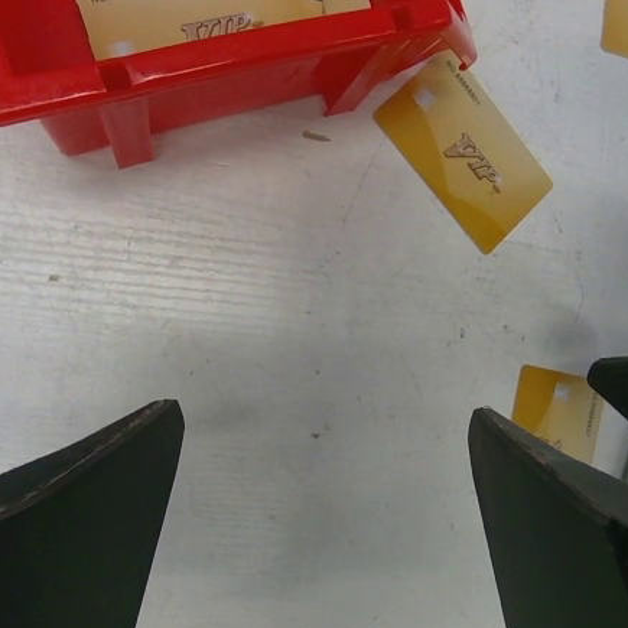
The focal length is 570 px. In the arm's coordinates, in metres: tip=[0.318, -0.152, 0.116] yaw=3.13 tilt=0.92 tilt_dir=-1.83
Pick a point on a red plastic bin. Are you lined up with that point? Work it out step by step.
Red plastic bin: pixel (25, 54)
Going straight down, the gripper lands at: (261, 391)
Offset right in the image: about -0.078 m
Offset up in the image: about 0.101 m
Image right, in the arm's axes = (cos(yaw), sin(yaw)) = (cos(3.13), sin(3.13)) = (-1.000, 0.012)
Image up, in the arm's axes = (-sin(yaw), cos(yaw)) = (-0.012, -1.000)
Move = offset right * image right + offset up * image up = -0.078 * (-1.000, 0.012) + 0.101 * (-0.012, -1.000) = (0.077, -0.102) m
New position = tip + move = (0.318, -0.152) + (0.077, -0.102) = (0.395, -0.254) m
Length of the move = sqrt(0.077^2 + (-0.102)^2) = 0.128 m
Lined up (within 0.02 m)? 0.128 >= 0.02, so no
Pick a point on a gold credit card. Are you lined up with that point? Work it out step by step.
Gold credit card: pixel (442, 121)
Going straight down, the gripper lands at: (261, 391)
Offset right in the image: about 0.083 m
Offset up in the image: about 0.126 m
Image right, in the arm's axes = (cos(yaw), sin(yaw)) = (cos(3.13), sin(3.13)) = (-1.000, 0.012)
Image up, in the arm's axes = (-sin(yaw), cos(yaw)) = (-0.012, -1.000)
Move = offset right * image right + offset up * image up = 0.083 * (-1.000, 0.012) + 0.126 * (-0.012, -1.000) = (-0.085, -0.125) m
New position = tip + move = (0.318, -0.152) + (-0.085, -0.125) = (0.233, -0.277) m
Length of the move = sqrt((-0.085)^2 + (-0.125)^2) = 0.151 m
Lined up (within 0.02 m)? 0.151 >= 0.02, so no
